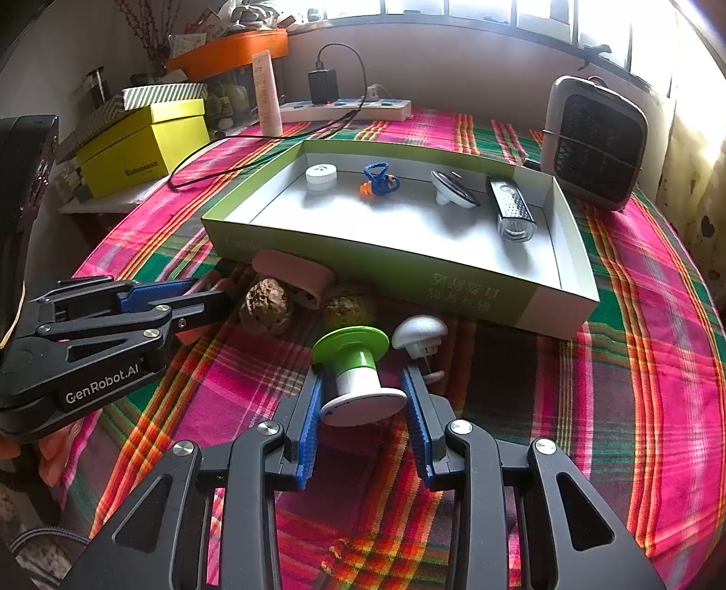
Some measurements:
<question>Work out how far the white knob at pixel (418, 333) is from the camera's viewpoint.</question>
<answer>11.6cm</answer>
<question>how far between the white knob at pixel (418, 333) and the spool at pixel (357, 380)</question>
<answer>3.3cm</answer>
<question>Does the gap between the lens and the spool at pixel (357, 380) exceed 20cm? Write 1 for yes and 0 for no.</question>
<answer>0</answer>
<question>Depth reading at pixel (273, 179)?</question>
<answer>22.7cm</answer>
